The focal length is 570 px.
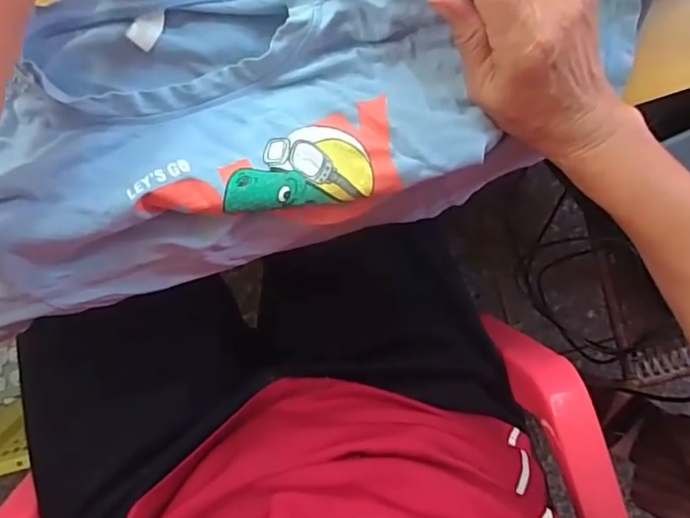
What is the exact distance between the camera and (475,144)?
327 millimetres

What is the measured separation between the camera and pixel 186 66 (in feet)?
1.086

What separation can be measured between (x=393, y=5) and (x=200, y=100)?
0.123 metres

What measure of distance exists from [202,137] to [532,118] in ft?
0.612

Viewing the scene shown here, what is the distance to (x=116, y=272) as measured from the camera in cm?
33.9

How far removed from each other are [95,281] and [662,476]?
809mm

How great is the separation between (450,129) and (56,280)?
243mm

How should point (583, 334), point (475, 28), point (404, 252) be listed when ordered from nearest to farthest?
point (475, 28)
point (404, 252)
point (583, 334)

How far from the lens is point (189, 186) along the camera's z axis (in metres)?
0.305

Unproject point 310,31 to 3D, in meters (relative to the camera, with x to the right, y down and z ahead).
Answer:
(-0.020, -0.130, 0.316)

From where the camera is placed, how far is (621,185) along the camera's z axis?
1.066ft

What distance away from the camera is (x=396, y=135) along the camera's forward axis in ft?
1.069

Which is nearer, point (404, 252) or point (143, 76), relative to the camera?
point (143, 76)

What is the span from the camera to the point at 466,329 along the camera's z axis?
494 millimetres

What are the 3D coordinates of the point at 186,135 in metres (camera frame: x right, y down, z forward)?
(-0.091, -0.072, 0.323)

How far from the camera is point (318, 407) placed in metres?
0.413

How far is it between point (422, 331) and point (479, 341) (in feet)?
0.162

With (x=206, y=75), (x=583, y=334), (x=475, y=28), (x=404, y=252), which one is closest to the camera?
(x=475, y=28)

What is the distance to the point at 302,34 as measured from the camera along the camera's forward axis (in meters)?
0.316

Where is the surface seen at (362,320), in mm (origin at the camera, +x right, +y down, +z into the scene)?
(15, 54, 513)

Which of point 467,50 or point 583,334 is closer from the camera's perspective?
point 467,50

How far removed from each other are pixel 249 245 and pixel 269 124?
79 mm

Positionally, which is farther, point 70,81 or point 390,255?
point 390,255
